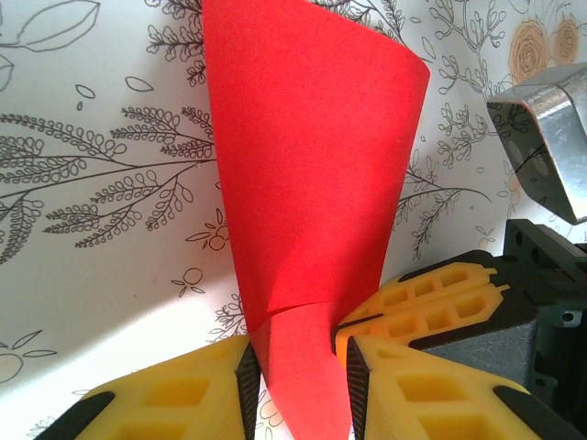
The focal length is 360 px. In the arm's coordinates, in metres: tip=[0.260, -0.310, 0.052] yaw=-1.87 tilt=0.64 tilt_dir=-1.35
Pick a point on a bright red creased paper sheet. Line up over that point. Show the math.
Bright red creased paper sheet: pixel (316, 96)
Going straight down, the gripper lands at: (247, 308)
Offset right in the picture ≈ 0.025 m
Offset up in the picture ≈ 0.072 m
Picture right, in the arm's axes = (cos(yaw), sin(yaw)) = (cos(-1.87), sin(-1.87)) = (-0.295, -0.956)
Picture up, in the arm's axes = (-sin(yaw), cos(yaw)) = (0.956, -0.295)
Move = offset right * picture right + offset up * picture up = 0.025 * (-0.295, -0.956) + 0.072 * (0.956, -0.295) = (0.061, -0.045) m
New position = tip + move = (0.260, -0.310) + (0.061, -0.045) = (0.321, -0.355) m
Length of the move = sqrt(0.061^2 + (-0.045)^2) = 0.076 m
Lined up to begin with (within 0.02 m)? 0.076 >= 0.02, so no
